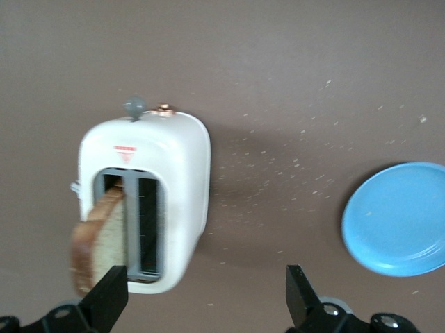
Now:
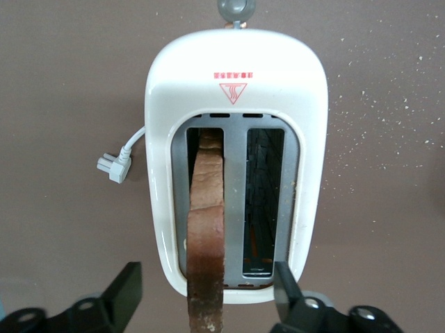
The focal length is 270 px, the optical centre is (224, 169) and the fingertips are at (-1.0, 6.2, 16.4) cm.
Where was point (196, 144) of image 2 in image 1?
[111, 183]
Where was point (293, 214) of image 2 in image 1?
[165, 233]
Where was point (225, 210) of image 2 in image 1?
[125, 227]
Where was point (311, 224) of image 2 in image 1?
[182, 241]
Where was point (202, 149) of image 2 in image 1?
[115, 186]
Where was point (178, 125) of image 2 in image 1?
[96, 173]
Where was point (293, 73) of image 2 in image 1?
[158, 149]
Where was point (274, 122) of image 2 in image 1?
[151, 175]
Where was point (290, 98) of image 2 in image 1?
[158, 162]
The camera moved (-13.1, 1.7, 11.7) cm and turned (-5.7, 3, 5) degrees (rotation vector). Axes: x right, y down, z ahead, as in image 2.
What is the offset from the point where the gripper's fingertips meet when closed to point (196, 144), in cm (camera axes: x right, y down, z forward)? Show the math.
Same point in image 1: (111, 183)
Lens distortion: small
Without the rotation = (111, 183) rotated by (5.7, -3, -5) degrees = (95, 167)
Disparity in x = 95 - 196 = -101 px
Pixels from centre = 95 - 224 = -129 px
Depth = (focal length * move right - pixels from centre * move ahead) / disparity = (270 * (-13.1) - (-129) * 11.7) / (-101) = (-3537 - (-1509.3)) / (-101) = -2027.7 / (-101) = 20.1 cm
Right of the camera = (x - centre x) * depth / focal length = (196 - 224) * 20.1 / 270 = -2.1 cm
Down from the camera = (y - centre y) * depth / focal length = (144 - 169) * 20.1 / 270 = -1.9 cm
From the fingertips = (right, down, depth) - fingertips = (-2.1, -1.9, 20.1) - (-1.0, 6.2, 16.4) = (-1.1, -8.1, 3.7) cm
Between the fingers? no
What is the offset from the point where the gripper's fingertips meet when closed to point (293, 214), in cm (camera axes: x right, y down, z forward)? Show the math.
Same point in image 1: (165, 233)
Lens distortion: small
Without the rotation = (165, 233) rotated by (5.7, -3, -5) degrees = (156, 211)
Disparity in x = 156 - 293 = -137 px
Pixels from centre = 156 - 224 = -68 px
Depth = (focal length * move right - pixels from centre * move ahead) / disparity = (270 * (-13.1) - (-68) * 11.7) / (-137) = (-3537 - (-795.6)) / (-137) = -2741.4 / (-137) = 20.0 cm
Right of the camera = (x - centre x) * depth / focal length = (293 - 224) * 20.0 / 270 = 5.1 cm
Down from the camera = (y - centre y) * depth / focal length = (214 - 169) * 20.0 / 270 = 3.3 cm
From the fingertips = (right, down, depth) - fingertips = (5.1, 3.3, 20.0) - (-1.0, 6.2, 16.4) = (6.1, -2.9, 3.6) cm
Between the fingers? no
